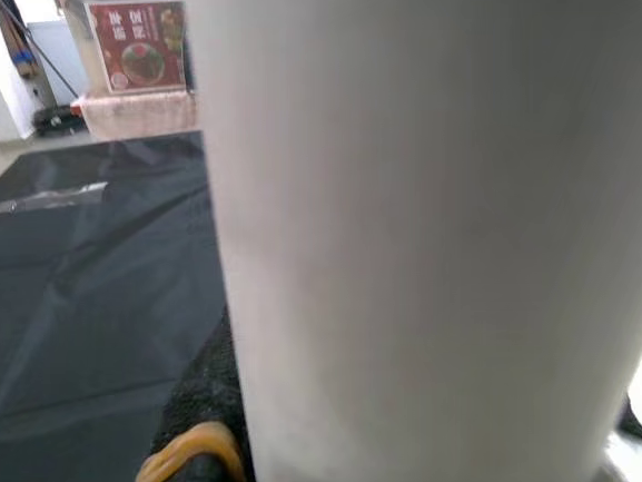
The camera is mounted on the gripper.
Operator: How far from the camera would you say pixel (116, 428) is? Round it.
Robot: approx. 28 cm
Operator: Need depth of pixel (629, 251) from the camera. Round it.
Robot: approx. 5 cm
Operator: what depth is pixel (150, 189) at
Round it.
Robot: approx. 56 cm
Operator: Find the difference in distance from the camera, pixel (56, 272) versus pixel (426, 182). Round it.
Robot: approx. 37 cm
